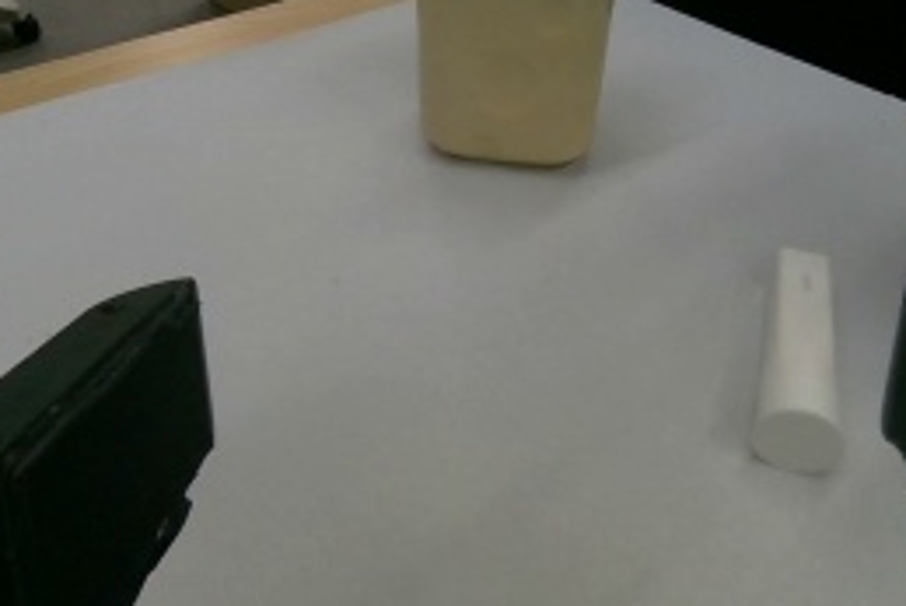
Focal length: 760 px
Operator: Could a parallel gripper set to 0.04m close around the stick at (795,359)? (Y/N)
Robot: Y
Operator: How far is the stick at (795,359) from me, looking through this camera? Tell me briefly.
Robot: From where the picture was taken, the stick at (795,359) is about 24.1cm away.
